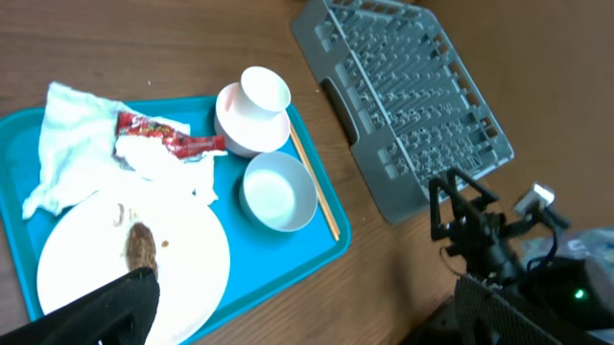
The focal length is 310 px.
Ignoring the half of the frame that the part of the white napkin at [80, 166] is in, which half remains to look at, right or left? Format: JSON -> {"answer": "right"}
If the red wrapper at [186, 147] were slid left in the camera's view with the gripper held still, would the two get closer? Format: JSON -> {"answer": "no"}
